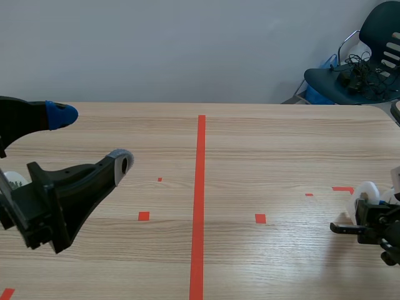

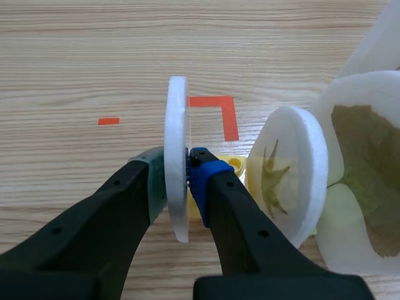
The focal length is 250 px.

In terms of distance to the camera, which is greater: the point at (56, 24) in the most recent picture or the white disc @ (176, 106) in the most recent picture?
the point at (56, 24) in the most recent picture
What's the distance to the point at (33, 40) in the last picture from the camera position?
0.214 m
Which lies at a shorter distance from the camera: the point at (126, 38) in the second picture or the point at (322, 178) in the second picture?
the point at (322, 178) in the second picture
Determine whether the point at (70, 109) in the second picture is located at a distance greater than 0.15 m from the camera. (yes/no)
yes
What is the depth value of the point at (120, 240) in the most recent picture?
0.081 m
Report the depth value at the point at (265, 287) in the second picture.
0.047 m
